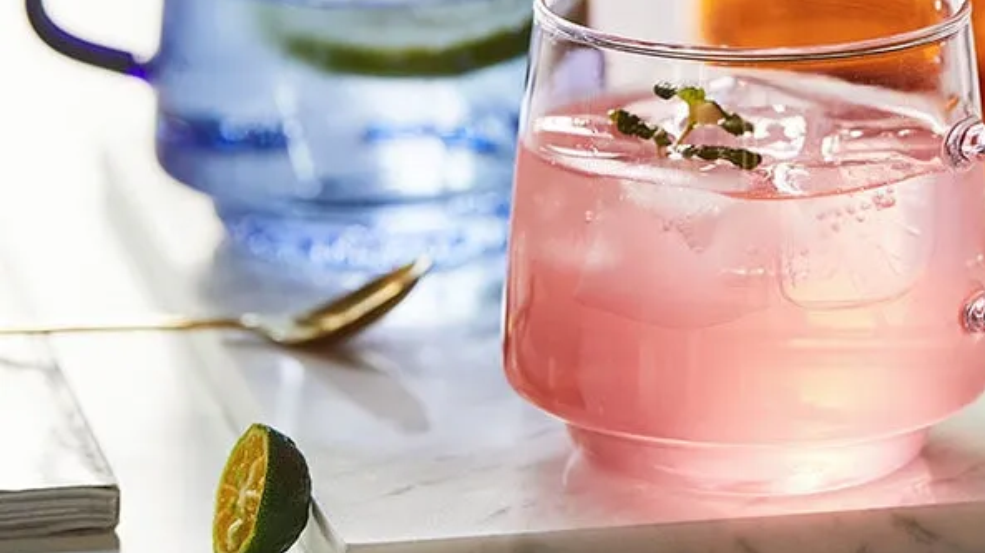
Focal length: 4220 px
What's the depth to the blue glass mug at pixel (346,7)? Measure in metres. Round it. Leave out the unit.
0.87
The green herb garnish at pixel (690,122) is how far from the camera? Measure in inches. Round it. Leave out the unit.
30
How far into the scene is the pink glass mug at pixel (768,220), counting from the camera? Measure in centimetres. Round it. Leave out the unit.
75
